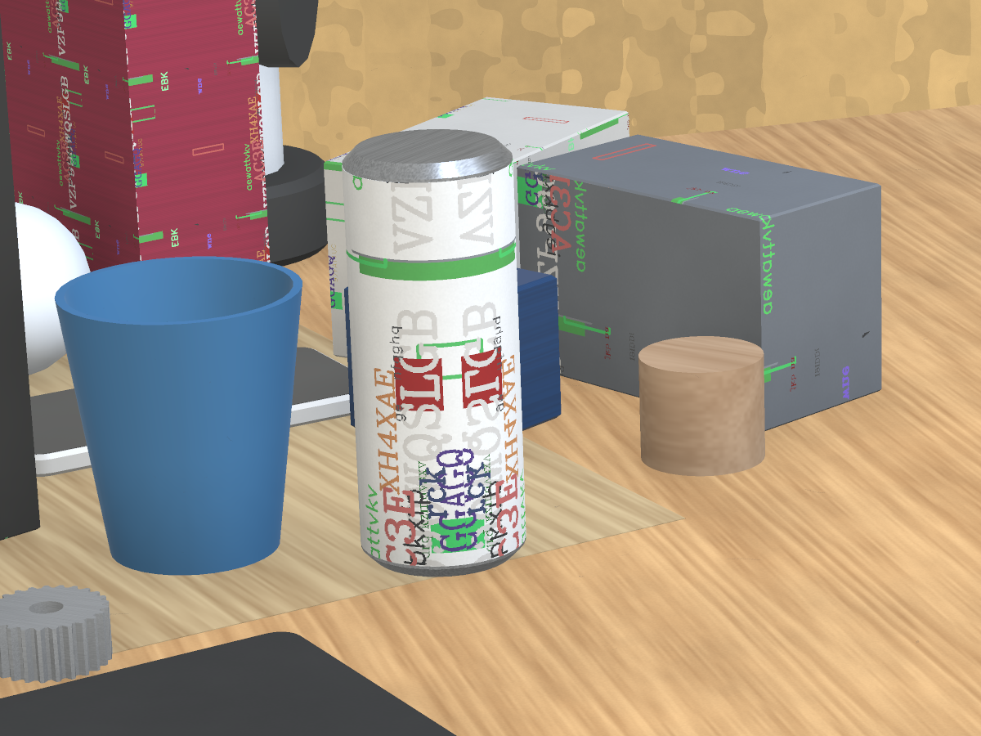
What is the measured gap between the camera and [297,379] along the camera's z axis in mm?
1287

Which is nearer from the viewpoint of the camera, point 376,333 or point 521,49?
point 376,333

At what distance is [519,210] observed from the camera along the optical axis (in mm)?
1303

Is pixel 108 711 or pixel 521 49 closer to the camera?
pixel 108 711

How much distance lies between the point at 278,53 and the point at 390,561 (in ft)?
1.278

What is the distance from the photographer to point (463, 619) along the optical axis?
3.524 ft

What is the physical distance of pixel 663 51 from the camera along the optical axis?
421.2cm

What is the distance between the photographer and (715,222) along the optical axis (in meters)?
1.229

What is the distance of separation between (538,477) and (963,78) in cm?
301.2

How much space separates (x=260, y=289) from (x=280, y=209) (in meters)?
0.313

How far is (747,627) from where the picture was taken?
3.475 feet

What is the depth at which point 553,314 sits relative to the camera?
1246mm

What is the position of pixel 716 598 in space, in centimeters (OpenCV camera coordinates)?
(7.0, 7.1, 108.4)

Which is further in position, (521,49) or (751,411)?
(521,49)

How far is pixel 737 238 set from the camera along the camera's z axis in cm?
122.2

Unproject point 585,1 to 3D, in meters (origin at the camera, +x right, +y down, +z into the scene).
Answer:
(0.114, -0.439, 4.217)

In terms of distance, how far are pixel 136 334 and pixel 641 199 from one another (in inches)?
9.44

